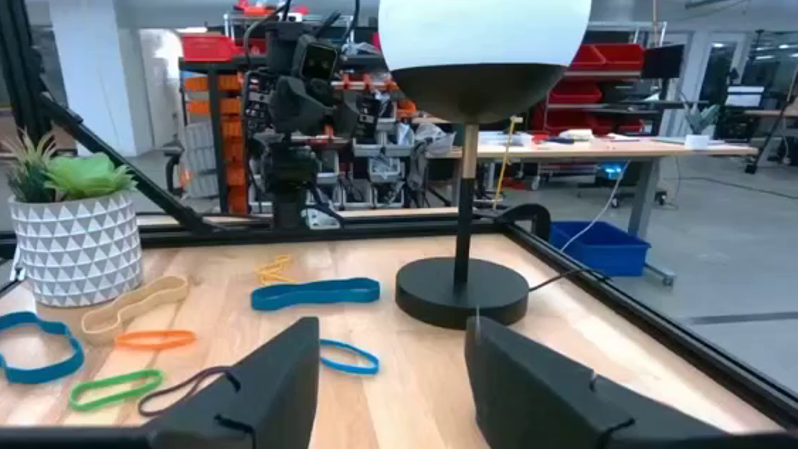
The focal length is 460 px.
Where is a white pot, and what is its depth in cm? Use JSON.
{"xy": [78, 237], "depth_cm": 50.8}
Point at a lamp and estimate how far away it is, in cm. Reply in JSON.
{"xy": [478, 53], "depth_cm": 38.2}
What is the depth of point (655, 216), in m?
3.932
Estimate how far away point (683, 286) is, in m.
2.575
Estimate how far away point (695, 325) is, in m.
2.166
